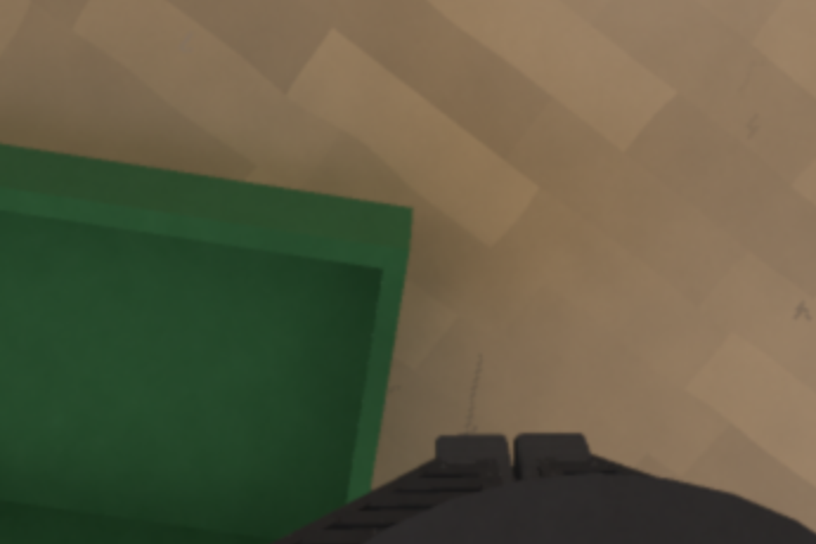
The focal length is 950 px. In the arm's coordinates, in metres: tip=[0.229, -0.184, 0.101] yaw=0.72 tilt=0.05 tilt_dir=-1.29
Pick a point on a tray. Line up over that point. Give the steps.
Tray: pixel (29, 363)
Where the gripper would land: (496, 362)
Error right in the picture ≈ -0.077 m
Error up in the picture ≈ 0.002 m
Picture right, in the arm's axes = (cos(yaw), sin(yaw)) = (cos(0.72), sin(0.72)) = (0.752, 0.659)
Picture up, in the arm's axes = (-sin(yaw), cos(yaw)) = (-0.659, 0.752)
Move = error right × picture right + error up × picture up = -0.077 × (0.752, 0.659) + 0.002 × (-0.659, 0.752) = (-0.059, -0.049) m
Target = tip + move = (0.229, -0.184) + (-0.059, -0.049) = (0.170, -0.233) m
Length of the move = √((-0.059)² + (-0.049)²) = 0.077 m
Lined up before the move (within 0.02 m)? 0.077 ≥ 0.02, so no
